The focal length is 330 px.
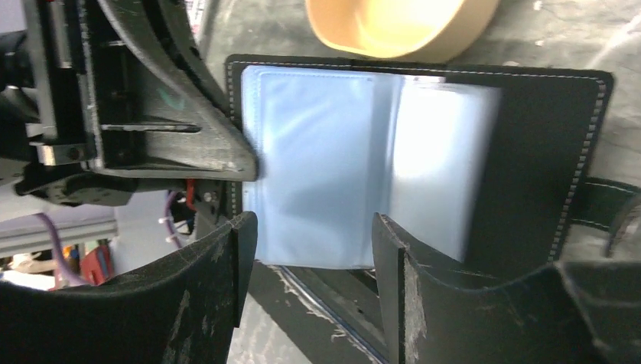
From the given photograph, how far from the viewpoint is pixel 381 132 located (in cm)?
14.5

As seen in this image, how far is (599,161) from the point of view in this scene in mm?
143

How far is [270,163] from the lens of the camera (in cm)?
15.6

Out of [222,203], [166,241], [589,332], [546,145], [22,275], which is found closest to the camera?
[589,332]

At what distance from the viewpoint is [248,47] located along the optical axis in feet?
1.037

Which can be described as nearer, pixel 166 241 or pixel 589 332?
pixel 589 332

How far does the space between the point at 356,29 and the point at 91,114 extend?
0.162 metres

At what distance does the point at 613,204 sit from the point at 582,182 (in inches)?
0.86

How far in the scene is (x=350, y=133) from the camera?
0.145 metres

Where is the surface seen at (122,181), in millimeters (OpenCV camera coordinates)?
(-198, -1, 333)

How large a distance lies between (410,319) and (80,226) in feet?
2.410

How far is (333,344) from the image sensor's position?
25.9 cm

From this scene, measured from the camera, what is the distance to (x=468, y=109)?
0.128 metres

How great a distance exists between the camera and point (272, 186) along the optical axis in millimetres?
158

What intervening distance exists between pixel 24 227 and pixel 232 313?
635 millimetres

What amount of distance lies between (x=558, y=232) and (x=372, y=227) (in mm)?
79

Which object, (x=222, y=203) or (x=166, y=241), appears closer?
(x=222, y=203)

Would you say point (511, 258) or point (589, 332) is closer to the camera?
point (589, 332)

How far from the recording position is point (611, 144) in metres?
0.139

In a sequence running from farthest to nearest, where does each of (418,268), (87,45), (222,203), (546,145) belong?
1. (222,203)
2. (87,45)
3. (546,145)
4. (418,268)

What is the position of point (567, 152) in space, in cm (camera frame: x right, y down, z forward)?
(9.5, -1.1, 12.5)

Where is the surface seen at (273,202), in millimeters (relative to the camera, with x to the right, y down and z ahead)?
(-22, 10, 160)

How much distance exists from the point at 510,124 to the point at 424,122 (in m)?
0.033
